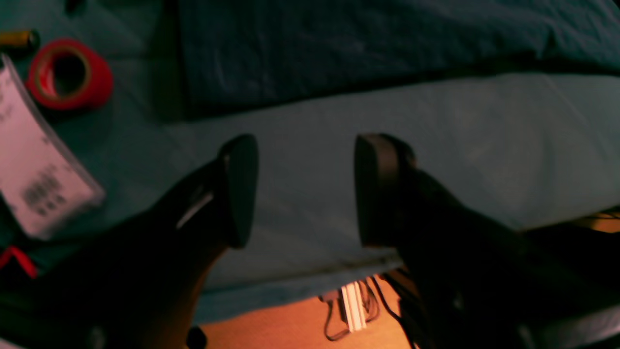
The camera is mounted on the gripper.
How far does the spot at (384, 145) sit from the spot at (170, 149), in centimetres? Roughly is fine. Answer in JSON.
Answer:
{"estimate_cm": 17}
Locate the tabletop with one point. Answer in JSON.
Answer:
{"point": [484, 145]}
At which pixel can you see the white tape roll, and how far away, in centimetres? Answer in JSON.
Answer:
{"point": null, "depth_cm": null}
